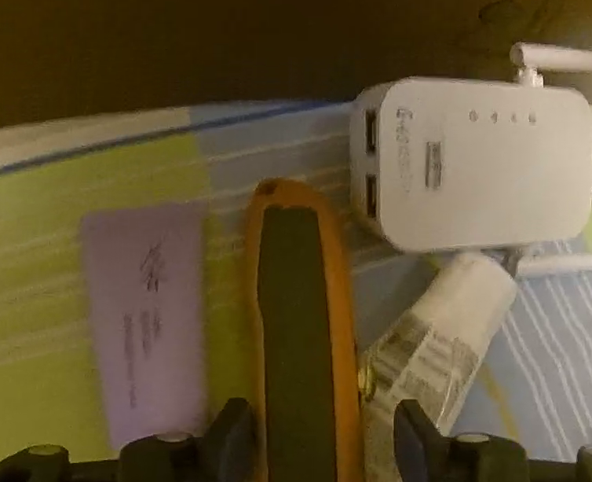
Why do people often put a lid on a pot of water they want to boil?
The lid traps heat, so the water boils sooner.
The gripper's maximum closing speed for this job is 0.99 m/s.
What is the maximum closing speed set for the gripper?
0.99 m/s
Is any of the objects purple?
Yes, one is.
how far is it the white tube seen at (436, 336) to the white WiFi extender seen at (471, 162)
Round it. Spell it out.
Six centimetres
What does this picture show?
A flat purple item, a long orange item with a dark face, a white tube-like item and a white device with antennas lie on patterned fabric, with dark gripper parts at the bottom edge.
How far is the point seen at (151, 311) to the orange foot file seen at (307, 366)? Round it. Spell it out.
Six centimetres
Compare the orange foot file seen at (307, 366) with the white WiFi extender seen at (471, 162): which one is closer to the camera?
The orange foot file
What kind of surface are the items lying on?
A colourful striped cloth
